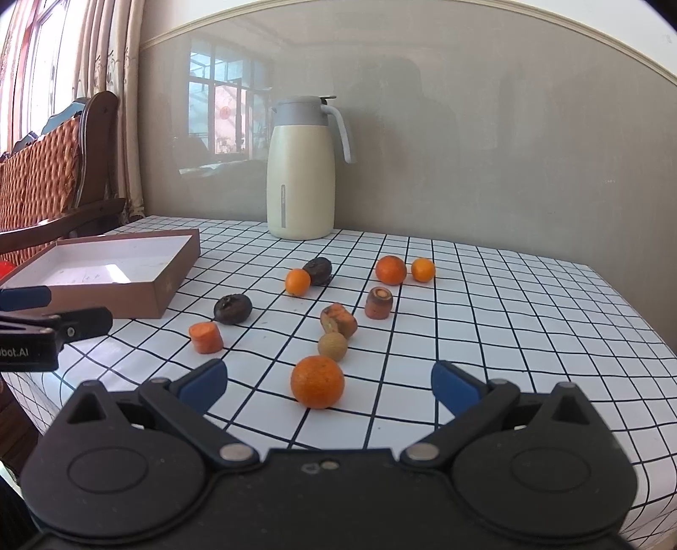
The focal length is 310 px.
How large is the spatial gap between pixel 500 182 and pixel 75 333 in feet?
2.268

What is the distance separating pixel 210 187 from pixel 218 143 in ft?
0.387

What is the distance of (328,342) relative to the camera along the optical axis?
0.268 m

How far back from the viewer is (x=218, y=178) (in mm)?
732

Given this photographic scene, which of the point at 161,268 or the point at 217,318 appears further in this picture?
the point at 161,268

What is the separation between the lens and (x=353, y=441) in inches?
7.74

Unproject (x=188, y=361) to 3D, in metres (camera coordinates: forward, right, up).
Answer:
(0.264, -0.131, -0.067)

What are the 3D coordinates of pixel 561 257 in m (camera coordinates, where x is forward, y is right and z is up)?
(0.565, 0.513, 0.070)

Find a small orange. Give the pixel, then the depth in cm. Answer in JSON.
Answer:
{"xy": [297, 282], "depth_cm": 37.6}

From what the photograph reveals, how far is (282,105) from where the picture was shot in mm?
505

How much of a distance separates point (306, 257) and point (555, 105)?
605 millimetres

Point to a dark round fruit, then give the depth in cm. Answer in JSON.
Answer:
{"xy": [232, 308], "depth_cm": 31.9}

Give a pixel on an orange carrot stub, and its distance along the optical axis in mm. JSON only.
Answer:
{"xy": [206, 337], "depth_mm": 268}

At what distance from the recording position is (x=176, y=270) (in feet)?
1.269

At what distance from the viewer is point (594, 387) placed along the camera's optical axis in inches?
8.67

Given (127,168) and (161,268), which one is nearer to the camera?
(161,268)

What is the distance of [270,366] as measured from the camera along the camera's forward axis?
0.878 ft

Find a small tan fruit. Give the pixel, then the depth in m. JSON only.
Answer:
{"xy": [332, 346], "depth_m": 0.265}

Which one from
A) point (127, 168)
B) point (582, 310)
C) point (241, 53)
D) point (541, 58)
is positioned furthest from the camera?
point (127, 168)

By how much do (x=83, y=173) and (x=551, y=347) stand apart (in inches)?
41.98

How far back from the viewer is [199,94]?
65.1 cm
